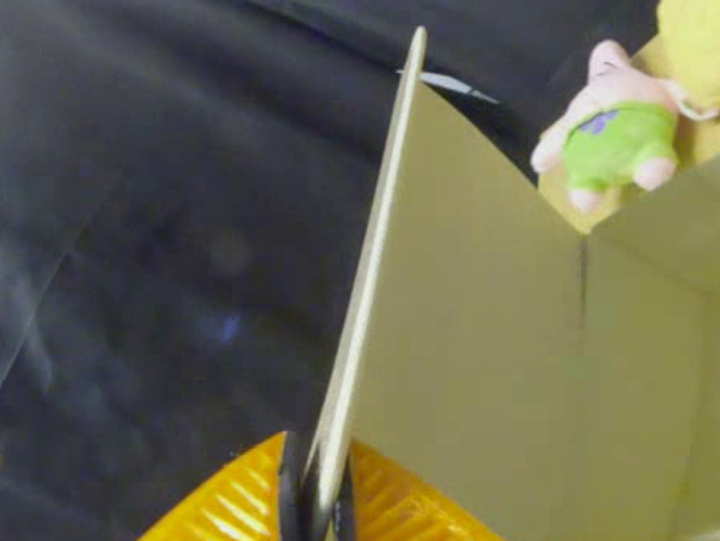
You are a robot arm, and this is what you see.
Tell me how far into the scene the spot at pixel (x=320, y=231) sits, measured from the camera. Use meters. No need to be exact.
0.74 m

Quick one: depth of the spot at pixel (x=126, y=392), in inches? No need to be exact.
23 in

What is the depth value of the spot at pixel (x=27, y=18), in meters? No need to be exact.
0.73 m

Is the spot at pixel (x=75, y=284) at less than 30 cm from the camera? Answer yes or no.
No

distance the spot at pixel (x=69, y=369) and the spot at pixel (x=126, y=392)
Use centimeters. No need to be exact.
8 cm

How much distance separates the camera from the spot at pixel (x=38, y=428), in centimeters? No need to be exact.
54 cm

